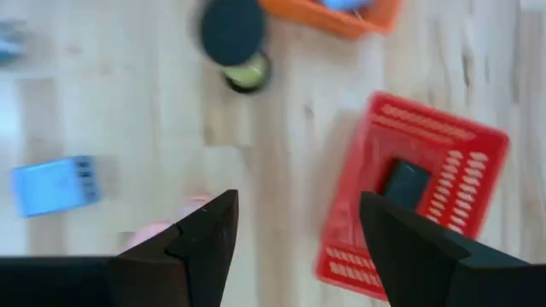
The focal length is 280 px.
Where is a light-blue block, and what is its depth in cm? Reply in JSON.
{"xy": [55, 187], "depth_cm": 24.1}
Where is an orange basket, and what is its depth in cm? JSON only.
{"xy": [334, 22], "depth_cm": 22.8}
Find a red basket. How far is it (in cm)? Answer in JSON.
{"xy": [406, 131], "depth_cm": 25.4}
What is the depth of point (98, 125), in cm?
26.7
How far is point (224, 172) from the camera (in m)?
0.269
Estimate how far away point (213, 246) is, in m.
0.076
